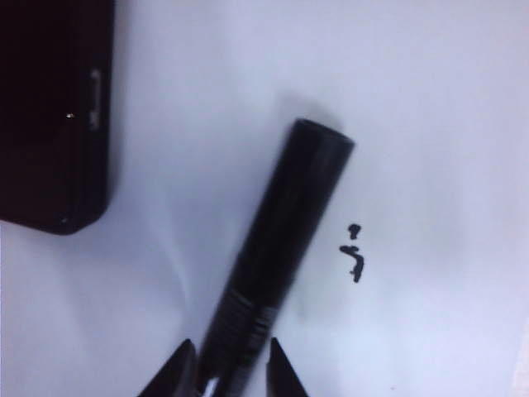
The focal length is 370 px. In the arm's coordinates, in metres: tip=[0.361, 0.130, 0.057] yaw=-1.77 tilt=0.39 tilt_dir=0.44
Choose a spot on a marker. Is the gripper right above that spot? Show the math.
Marker: at (278, 256)
Where the gripper would land: (243, 327)
Offset right in the image ≈ 0.009 m
Offset up in the image ≈ 0.021 m
Image right, in the arm's axes = (cos(yaw), sin(yaw)) = (cos(-1.77), sin(-1.77)) = (-0.198, -0.980)
Image up, in the arm's axes = (-sin(yaw), cos(yaw)) = (0.980, -0.198)
Move = offset right × image right + offset up × image up = 0.009 × (-0.198, -0.980) + 0.021 × (0.980, -0.198) = (0.019, -0.013) m
Target = tip + move = (0.361, 0.130) + (0.019, -0.013) = (0.380, 0.117) m
Length of the move = √(0.019² + (-0.013)²) = 0.023 m
Lined up (within 0.02 m)? 0.023 ≥ 0.02, so no
